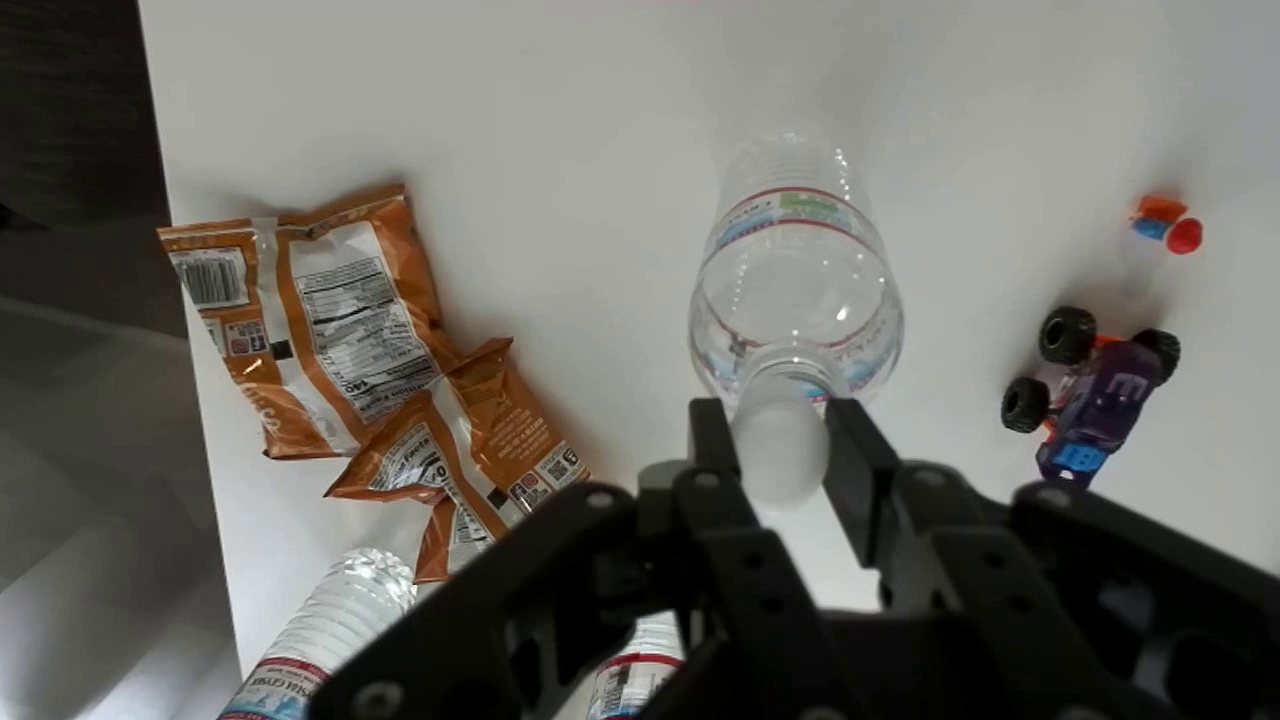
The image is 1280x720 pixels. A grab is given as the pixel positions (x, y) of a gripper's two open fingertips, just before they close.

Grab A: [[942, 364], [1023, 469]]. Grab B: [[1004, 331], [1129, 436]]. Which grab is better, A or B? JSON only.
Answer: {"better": "B", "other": "slips"}

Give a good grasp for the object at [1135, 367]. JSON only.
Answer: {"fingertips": [[989, 345], [1151, 421]]}

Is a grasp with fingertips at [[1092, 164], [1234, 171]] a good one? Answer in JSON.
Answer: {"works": false, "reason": "misses"}

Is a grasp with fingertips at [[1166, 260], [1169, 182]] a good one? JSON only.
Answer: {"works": true}

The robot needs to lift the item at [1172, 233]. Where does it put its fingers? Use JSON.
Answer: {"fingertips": [[1151, 261], [1170, 183]]}

